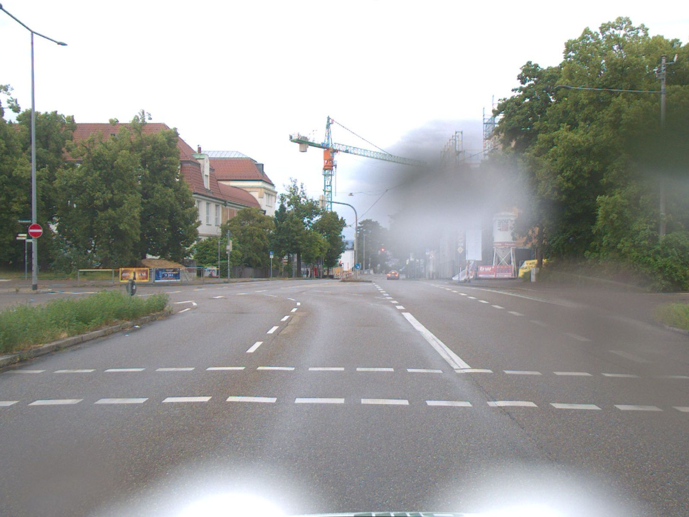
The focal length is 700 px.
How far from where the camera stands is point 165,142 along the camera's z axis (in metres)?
58.5

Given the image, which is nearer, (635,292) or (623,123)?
(635,292)

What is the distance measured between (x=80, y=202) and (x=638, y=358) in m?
44.7

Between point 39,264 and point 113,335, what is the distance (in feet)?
186

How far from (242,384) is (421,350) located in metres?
4.30

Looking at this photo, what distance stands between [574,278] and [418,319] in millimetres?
25723

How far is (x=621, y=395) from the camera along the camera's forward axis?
7.98m

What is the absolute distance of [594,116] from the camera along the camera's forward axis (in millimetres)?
38517

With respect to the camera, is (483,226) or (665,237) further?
(483,226)

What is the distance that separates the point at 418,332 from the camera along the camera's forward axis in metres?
14.9

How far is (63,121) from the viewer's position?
201ft

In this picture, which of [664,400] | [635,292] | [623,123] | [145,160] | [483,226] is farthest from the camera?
[483,226]

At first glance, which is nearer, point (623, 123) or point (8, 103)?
point (623, 123)

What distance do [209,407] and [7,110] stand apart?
2078 inches

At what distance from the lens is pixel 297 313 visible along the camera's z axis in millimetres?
19789

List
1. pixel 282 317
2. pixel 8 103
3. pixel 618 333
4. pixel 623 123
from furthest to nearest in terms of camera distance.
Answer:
pixel 8 103 > pixel 623 123 > pixel 282 317 > pixel 618 333

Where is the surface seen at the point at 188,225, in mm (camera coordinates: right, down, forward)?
(-13436, -2668, 60461)

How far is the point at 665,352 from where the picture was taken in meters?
12.2

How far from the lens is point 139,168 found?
60.8m

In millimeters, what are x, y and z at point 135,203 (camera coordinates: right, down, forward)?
(-14931, -3738, 50361)

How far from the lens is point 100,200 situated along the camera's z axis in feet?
162

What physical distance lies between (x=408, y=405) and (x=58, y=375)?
5010 mm

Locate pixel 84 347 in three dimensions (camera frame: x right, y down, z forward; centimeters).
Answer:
(-462, 151, 1259)
